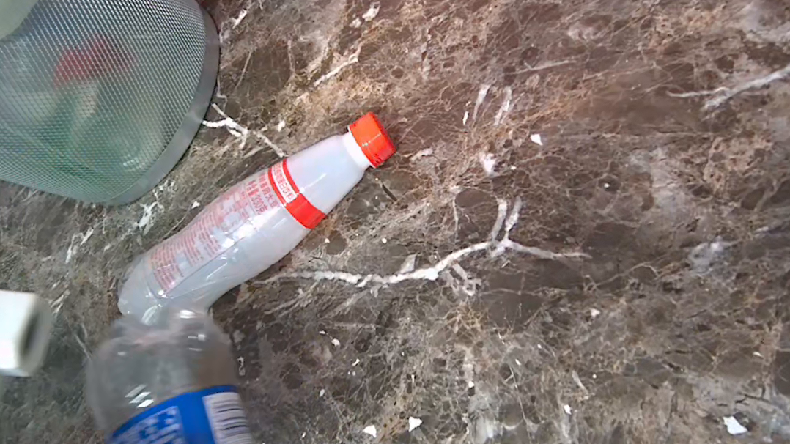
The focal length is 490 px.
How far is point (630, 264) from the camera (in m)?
0.24
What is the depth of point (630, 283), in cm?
23.8
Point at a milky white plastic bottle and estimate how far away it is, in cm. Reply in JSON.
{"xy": [246, 231], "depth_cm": 30.7}
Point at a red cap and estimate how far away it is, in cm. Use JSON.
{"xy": [368, 132], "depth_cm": 30.9}
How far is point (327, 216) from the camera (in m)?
0.34
